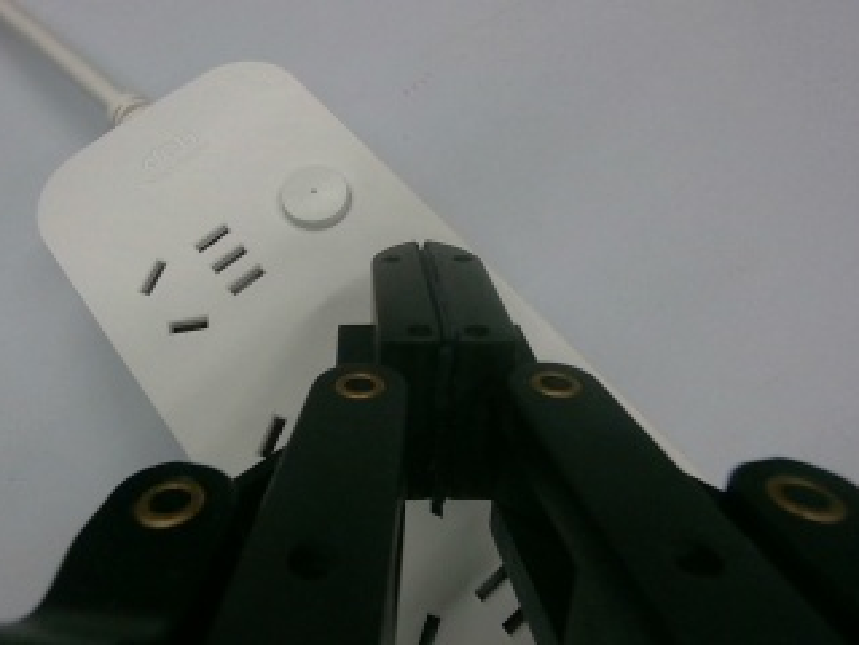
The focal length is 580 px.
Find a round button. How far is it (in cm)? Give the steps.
Pixel: (315, 197)
Opposite edges: (280, 196), (350, 196)
Span in the image = 350 - 280 = 70 px
Physical span: about 1.5 cm
Distance = focal length * physical span / span in the image = 580 * 1.5 / 70 = 12.4 cm
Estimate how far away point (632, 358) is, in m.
0.14
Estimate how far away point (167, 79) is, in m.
0.18
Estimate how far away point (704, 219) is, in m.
0.15
